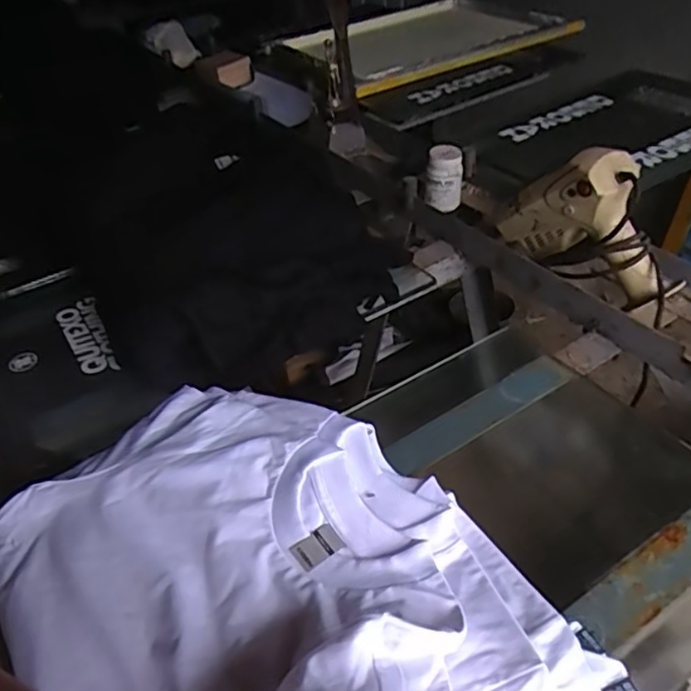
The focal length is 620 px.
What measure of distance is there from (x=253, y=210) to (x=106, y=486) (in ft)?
1.262

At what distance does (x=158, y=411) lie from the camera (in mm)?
701

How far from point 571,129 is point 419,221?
597mm

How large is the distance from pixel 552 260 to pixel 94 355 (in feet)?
2.322

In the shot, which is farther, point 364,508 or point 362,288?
point 362,288

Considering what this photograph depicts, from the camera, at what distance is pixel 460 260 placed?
1.106m

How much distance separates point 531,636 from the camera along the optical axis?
0.463 m

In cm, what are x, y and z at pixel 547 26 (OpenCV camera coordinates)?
(71.2, -112.6, 226.8)

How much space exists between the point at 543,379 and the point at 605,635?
32.3cm

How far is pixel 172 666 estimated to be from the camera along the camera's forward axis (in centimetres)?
47.4

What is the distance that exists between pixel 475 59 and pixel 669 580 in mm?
1837

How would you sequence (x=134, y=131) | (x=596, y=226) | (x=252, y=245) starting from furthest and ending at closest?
(x=134, y=131) → (x=596, y=226) → (x=252, y=245)

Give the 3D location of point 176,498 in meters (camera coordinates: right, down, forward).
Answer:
(-0.163, 0.147, 0.587)

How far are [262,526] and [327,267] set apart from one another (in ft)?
1.293

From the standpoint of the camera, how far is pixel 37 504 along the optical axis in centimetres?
62.2

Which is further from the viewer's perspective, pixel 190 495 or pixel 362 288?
pixel 362 288

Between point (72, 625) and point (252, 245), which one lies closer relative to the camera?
point (72, 625)

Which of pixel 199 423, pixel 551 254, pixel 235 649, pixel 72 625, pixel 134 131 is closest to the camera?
pixel 235 649

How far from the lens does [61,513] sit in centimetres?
61.5

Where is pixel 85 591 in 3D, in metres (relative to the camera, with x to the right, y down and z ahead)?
(-0.232, 0.219, 0.538)

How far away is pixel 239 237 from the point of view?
2.565 feet

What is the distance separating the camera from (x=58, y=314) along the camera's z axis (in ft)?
3.156

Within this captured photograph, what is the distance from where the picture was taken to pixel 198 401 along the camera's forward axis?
707 mm
